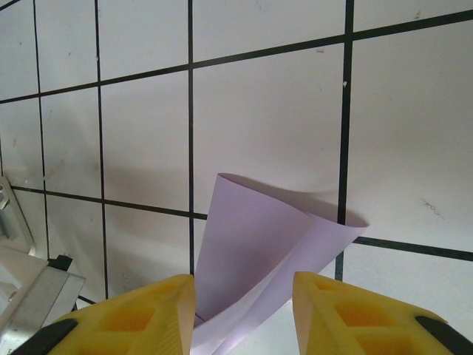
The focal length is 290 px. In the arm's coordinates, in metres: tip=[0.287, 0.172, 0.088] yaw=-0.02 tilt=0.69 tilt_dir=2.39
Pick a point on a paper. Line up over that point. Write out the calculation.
Paper: pixel (260, 239)
Where the gripper would land: (315, 239)
Offset right in the image: about -0.033 m
Offset up in the image: about -0.004 m
Image right, in the arm's axes = (cos(yaw), sin(yaw)) = (cos(-0.02), sin(-0.02)) = (1.000, -0.020)
Image up, in the arm's axes = (-sin(yaw), cos(yaw)) = (0.020, 1.000)
Move = offset right * image right + offset up * image up = -0.033 * (1.000, -0.020) + (-0.004) * (0.020, 1.000) = (-0.033, -0.003) m
New position = tip + move = (0.287, 0.172) + (-0.033, -0.003) = (0.254, 0.169) m
Distance to move = sqrt((-0.033)^2 + (-0.003)^2) = 0.033 m
Lined up to begin with (within 0.02 m)? 0.033 >= 0.02, so no
